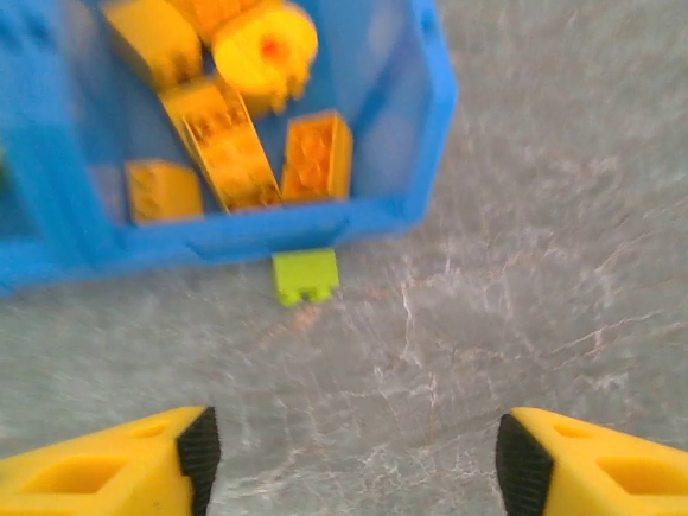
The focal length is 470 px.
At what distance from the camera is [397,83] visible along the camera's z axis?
0.203m

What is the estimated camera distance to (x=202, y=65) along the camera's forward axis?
0.265m

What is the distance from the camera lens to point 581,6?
373 millimetres

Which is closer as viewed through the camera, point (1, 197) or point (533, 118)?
point (1, 197)

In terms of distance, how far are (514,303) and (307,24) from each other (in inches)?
8.30

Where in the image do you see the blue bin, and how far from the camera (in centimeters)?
[216,239], 20.7 centimeters

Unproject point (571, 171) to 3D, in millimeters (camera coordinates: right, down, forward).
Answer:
(165, -63, 333)

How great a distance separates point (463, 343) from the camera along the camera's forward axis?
0.932ft

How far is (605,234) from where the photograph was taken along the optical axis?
1.076ft

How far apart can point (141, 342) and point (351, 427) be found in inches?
4.77

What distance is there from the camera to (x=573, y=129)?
1.124ft

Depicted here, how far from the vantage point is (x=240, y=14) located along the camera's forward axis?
0.267 meters

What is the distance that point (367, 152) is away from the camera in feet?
0.815

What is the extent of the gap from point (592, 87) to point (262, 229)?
0.974ft

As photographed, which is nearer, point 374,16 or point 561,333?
point 374,16

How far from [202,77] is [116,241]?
121mm

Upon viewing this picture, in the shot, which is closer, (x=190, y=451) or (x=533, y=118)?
(x=190, y=451)

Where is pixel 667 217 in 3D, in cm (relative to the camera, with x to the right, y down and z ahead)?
(24.4, -3.0, 34.5)
